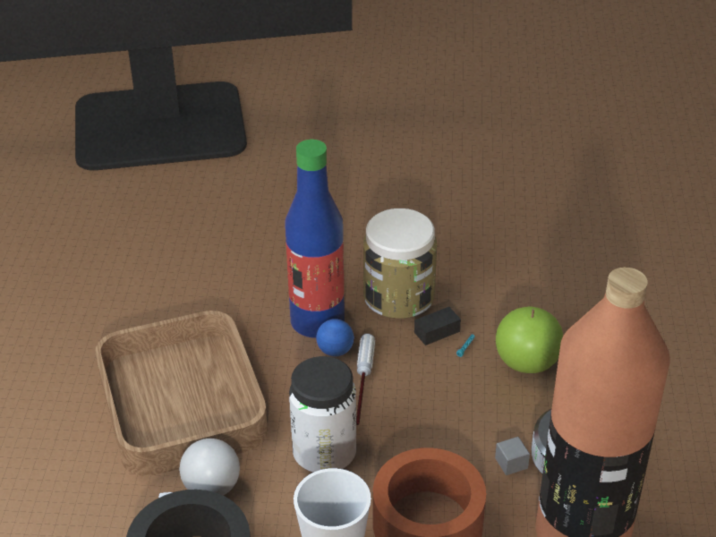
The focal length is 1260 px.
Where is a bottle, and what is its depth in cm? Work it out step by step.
Location: (603, 415)
Edge pixels: (553, 397), (658, 412)
Size in pixels = sqrt((658 - 553)^2 + (412 - 397)^2) = 106 px
True size ≈ 8.6 cm
Depth = focal length * true size / size in pixels = 1260 * 8.6 / 106 = 102.2 cm
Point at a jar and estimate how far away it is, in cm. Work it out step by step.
Location: (323, 413)
Edge pixels: (291, 414), (355, 414)
Size in pixels = 355 - 291 = 64 px
True size ≈ 6.1 cm
Depth = focal length * true size / size in pixels = 1260 * 6.1 / 64 = 120.1 cm
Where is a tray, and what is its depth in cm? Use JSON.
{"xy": [179, 390], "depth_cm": 131.2}
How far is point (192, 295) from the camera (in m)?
1.427
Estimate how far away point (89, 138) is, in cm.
164.4
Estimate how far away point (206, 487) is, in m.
1.175
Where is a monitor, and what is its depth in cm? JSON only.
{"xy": [149, 40], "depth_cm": 158.8}
